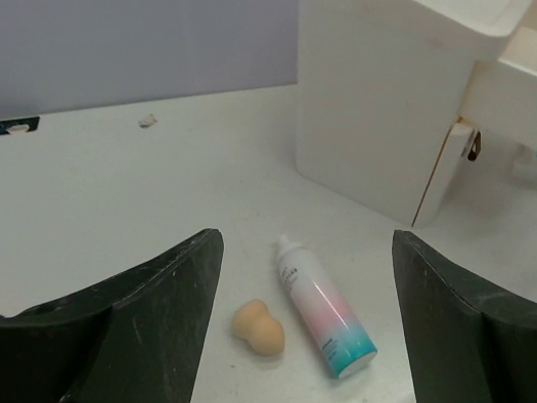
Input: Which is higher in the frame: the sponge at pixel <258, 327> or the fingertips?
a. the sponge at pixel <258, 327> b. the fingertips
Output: b. the fingertips
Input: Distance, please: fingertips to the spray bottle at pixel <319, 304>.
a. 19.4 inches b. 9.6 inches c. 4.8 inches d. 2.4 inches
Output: b. 9.6 inches
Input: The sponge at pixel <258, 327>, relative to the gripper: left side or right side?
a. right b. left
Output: b. left
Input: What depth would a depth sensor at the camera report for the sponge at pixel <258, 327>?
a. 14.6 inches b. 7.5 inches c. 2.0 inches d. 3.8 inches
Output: a. 14.6 inches
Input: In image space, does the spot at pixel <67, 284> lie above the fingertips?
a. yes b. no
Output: b. no
